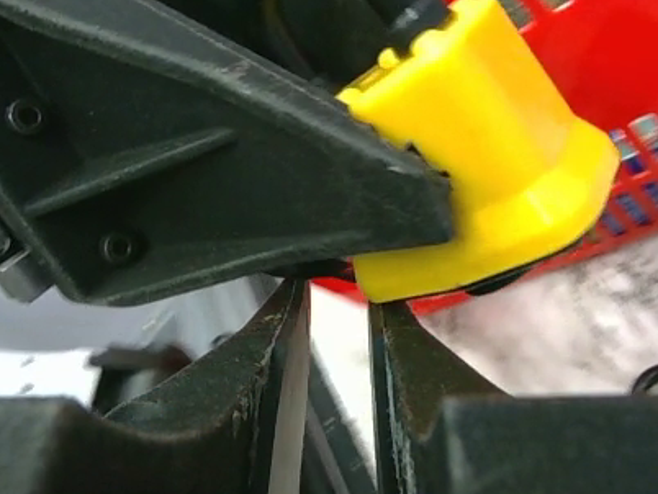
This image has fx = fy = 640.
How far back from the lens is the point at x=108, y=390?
about 40.0 cm
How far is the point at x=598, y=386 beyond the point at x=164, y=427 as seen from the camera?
about 26.9 cm
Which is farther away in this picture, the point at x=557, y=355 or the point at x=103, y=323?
the point at x=103, y=323
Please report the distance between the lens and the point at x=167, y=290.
about 12.4 cm
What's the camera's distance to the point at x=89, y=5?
about 9.7 cm
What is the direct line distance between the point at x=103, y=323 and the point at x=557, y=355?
about 52.2 cm
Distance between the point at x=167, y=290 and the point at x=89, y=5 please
about 5.3 cm
